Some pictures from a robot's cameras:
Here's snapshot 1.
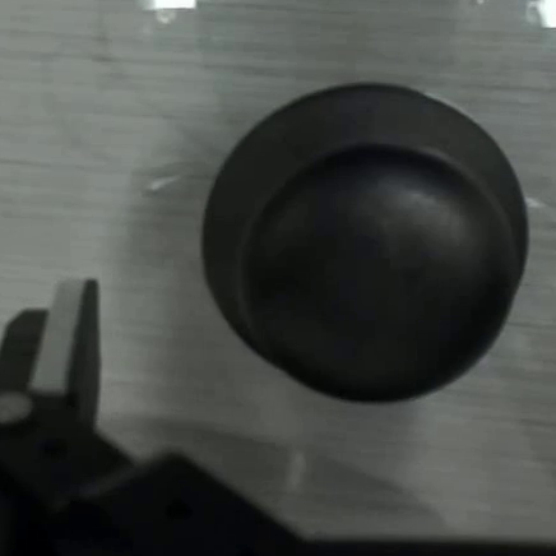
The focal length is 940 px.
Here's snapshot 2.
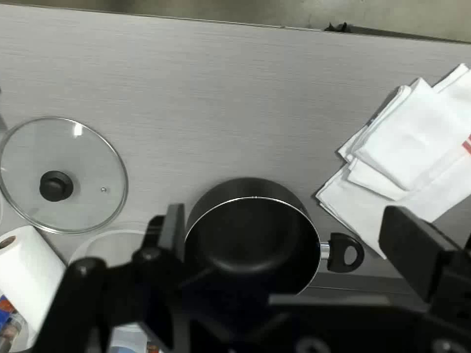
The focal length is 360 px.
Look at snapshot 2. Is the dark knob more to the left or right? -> left
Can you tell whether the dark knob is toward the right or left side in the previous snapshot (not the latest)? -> right
